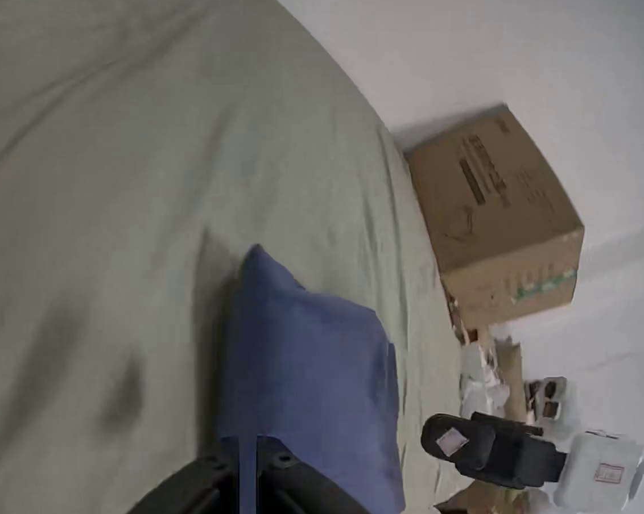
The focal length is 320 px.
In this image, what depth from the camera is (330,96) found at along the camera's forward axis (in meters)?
0.647

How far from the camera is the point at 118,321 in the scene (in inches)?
5.23

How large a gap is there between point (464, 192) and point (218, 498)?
1166mm

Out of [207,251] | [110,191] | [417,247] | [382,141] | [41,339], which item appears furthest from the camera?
[382,141]

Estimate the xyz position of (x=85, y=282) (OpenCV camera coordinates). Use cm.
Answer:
(-11.0, 0.9, 12.4)

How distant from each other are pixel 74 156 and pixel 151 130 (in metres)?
0.066

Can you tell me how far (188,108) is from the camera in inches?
9.37

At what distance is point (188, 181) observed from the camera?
208 millimetres

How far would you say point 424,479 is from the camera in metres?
0.411

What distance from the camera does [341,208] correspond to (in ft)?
1.378

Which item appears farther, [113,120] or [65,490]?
[113,120]

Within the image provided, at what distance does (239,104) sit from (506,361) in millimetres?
1921

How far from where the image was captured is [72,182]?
5.27 inches

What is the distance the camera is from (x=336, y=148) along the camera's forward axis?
1.674 feet

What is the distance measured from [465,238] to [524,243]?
0.192 meters

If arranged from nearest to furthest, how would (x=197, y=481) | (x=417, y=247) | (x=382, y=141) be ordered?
(x=197, y=481)
(x=417, y=247)
(x=382, y=141)

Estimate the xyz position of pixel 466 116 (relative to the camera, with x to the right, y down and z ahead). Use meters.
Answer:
(0.597, -0.571, 1.179)

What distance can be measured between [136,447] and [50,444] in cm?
4.3

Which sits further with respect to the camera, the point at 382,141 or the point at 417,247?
the point at 382,141

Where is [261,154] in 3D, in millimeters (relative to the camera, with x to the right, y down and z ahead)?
(-55, -101, 305)

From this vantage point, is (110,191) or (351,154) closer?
(110,191)

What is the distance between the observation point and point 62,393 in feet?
0.317

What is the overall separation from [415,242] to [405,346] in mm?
363
